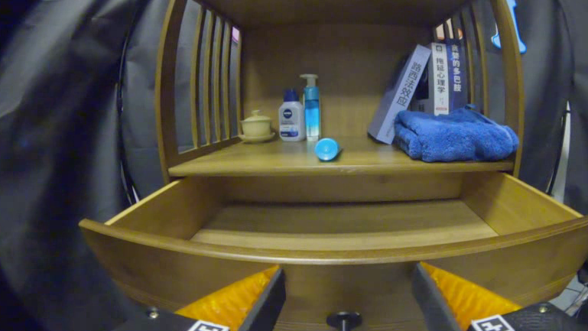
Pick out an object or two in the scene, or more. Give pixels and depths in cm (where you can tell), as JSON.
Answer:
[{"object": "worktop", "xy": [343, 158], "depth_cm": 36.7}, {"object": "saucer", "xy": [258, 139], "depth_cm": 59.7}, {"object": "drawer", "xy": [343, 253]}, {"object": "folded blue towel", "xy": [456, 134], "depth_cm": 28.0}, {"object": "blue pump bottle", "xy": [311, 108], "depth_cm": 58.7}]

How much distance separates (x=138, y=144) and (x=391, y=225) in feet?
2.38

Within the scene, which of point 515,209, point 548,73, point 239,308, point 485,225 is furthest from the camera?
point 548,73

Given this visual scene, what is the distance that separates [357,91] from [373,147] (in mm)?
262

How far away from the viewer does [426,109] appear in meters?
0.49

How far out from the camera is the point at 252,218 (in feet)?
1.46

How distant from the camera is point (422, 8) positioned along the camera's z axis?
418 millimetres

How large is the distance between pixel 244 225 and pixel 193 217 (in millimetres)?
91

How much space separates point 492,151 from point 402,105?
0.760 feet

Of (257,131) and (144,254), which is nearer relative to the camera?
(144,254)

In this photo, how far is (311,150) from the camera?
44.8 centimetres

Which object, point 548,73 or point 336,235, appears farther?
point 548,73

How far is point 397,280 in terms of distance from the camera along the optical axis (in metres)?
0.13

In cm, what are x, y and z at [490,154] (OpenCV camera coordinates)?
(26.7, -2.1, 26.7)

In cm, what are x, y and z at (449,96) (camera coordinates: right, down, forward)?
(30.9, -17.0, 42.5)

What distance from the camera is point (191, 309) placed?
0.09m

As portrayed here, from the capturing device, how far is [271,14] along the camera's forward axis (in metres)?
0.53

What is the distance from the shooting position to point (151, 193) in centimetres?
69.7
